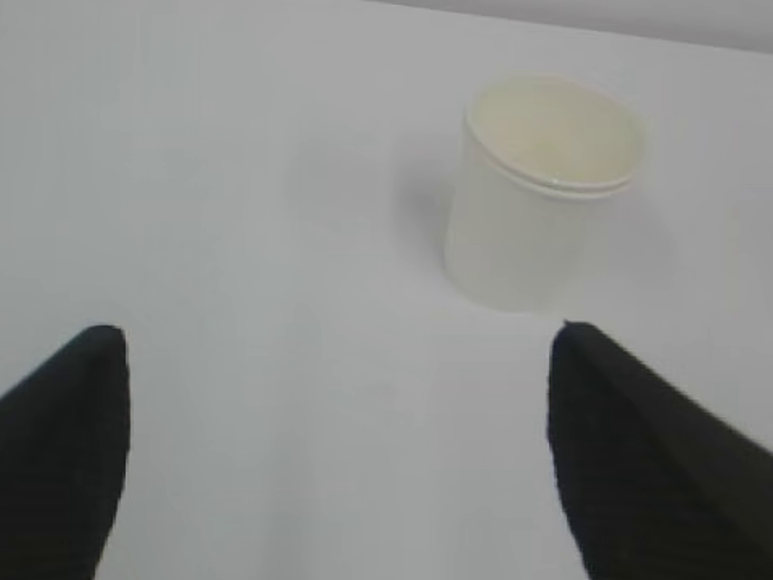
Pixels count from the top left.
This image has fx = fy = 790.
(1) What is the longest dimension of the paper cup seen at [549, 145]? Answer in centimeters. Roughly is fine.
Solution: approximately 10 centimeters
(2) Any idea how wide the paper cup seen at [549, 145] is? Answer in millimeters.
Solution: approximately 52 millimeters
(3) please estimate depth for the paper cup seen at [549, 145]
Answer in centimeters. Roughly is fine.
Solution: approximately 33 centimeters
